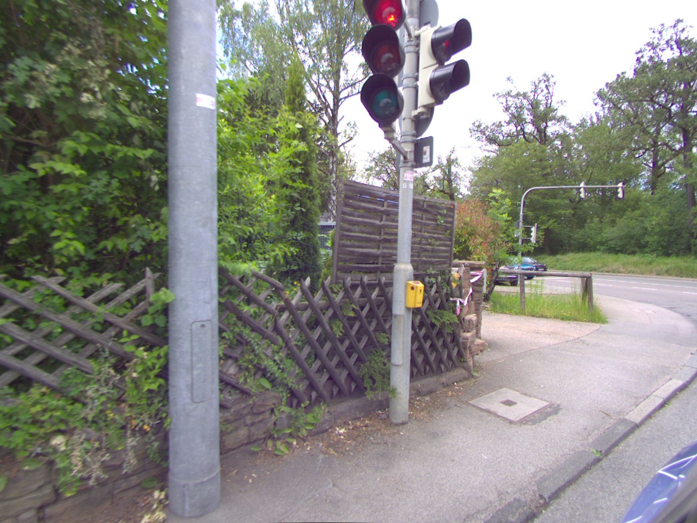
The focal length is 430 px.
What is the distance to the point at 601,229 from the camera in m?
46.1

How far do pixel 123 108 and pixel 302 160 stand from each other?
245 centimetres

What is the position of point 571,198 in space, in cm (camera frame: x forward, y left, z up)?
(5816, -2908, 798)

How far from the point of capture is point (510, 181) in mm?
50868

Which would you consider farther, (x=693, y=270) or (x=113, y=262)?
(x=693, y=270)

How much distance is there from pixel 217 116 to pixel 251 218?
1343mm

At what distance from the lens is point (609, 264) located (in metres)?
37.0

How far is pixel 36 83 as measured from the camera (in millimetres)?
2043

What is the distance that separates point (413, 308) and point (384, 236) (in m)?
0.87

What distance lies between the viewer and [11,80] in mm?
1835

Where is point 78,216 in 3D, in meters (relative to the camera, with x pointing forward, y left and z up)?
(2.34, 1.51, 0.24)

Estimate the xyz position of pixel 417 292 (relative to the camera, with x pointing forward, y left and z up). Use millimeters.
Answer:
(4183, -651, -281)

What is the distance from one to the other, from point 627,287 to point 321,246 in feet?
76.5

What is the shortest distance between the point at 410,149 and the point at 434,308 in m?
1.64

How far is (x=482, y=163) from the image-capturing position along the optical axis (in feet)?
178

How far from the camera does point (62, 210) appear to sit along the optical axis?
94.1 inches

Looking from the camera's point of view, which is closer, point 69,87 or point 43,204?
point 69,87

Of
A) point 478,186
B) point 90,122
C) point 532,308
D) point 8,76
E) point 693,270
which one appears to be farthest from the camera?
point 478,186

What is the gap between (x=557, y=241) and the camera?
2230 inches

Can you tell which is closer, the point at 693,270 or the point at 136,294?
the point at 136,294

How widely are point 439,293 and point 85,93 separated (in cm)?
350

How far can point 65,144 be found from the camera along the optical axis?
2.02 meters

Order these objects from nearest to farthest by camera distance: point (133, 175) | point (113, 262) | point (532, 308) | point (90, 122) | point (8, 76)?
1. point (8, 76)
2. point (90, 122)
3. point (133, 175)
4. point (113, 262)
5. point (532, 308)
